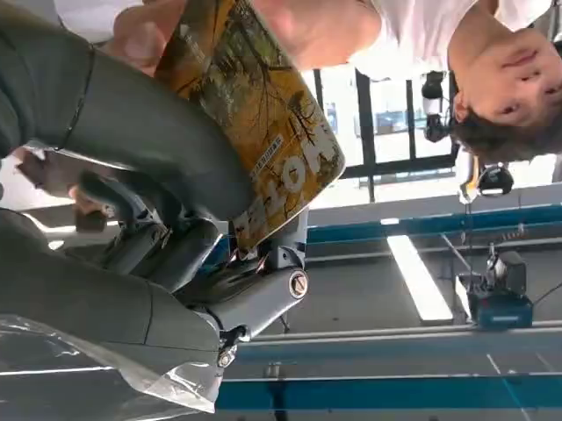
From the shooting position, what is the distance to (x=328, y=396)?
6.523 ft

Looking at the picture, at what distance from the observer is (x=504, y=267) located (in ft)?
6.645

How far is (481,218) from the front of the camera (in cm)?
356.8

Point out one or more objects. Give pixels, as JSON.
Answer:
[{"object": "yellow-brown printed card", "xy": [258, 104]}]

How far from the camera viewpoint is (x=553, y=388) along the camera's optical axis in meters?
1.933

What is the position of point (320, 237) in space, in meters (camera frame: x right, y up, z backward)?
(0.411, -0.287, -4.102)

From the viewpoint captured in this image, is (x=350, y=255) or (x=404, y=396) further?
(x=350, y=255)

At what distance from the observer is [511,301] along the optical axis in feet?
6.460

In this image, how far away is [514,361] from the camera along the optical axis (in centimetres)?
212.1

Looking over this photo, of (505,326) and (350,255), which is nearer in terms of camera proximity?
(505,326)

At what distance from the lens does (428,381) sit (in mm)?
1892

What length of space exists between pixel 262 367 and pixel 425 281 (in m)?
1.348

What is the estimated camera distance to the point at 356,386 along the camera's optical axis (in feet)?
6.403

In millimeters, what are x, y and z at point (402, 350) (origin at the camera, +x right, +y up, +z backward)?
(675, -782, -2141)

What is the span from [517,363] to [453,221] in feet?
6.024

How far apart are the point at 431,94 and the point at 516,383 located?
59.70 inches

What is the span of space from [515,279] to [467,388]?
1.982 feet
